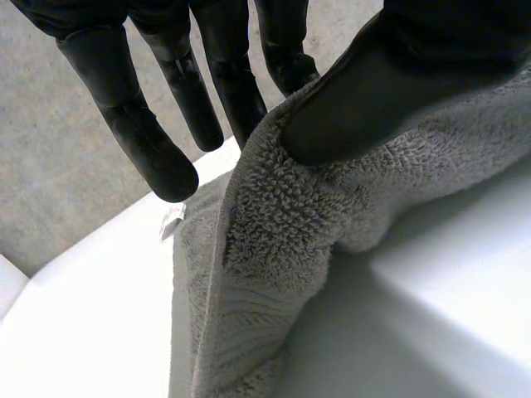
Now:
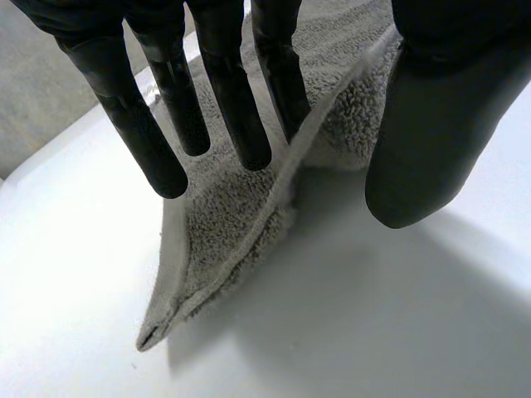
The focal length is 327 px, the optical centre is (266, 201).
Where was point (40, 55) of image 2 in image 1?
[83, 166]
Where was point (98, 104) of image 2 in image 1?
[127, 209]
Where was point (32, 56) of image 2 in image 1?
[77, 167]
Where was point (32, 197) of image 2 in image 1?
[47, 310]
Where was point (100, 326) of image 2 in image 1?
out of view
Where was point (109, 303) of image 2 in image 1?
out of view
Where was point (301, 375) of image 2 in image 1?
out of view
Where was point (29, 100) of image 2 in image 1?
[66, 204]
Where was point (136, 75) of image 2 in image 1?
hidden
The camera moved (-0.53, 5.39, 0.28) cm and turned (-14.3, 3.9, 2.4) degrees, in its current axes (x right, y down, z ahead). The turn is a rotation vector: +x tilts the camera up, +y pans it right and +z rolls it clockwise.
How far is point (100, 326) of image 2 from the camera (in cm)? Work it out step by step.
Same point in image 1: out of view, so can't triangulate
Depth ≈ 23.2 cm
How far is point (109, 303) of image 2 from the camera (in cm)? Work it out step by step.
Same point in image 1: out of view, so can't triangulate
Depth ≈ 24.2 cm
